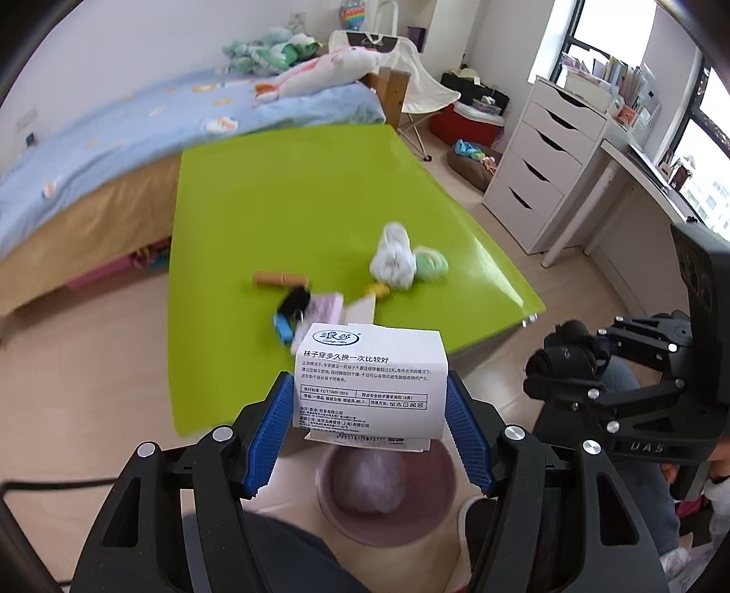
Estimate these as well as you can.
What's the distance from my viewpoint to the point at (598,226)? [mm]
Around 1048 millimetres.
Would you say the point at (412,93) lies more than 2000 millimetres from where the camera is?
No.
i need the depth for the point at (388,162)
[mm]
Around 486 millimetres.
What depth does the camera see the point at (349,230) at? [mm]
Around 355 millimetres.
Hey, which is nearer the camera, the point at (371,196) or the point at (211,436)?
The point at (211,436).
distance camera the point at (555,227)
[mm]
Around 908 millimetres.
